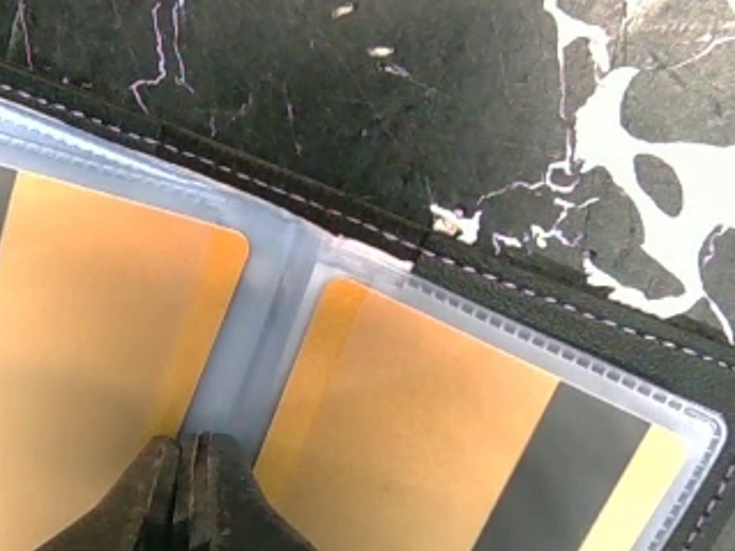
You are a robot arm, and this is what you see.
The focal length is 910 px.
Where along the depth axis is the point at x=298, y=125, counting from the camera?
13.6 cm.
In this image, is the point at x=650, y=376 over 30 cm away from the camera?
No.
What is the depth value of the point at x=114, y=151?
13.2 cm.
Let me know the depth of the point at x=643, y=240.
13.6 cm.
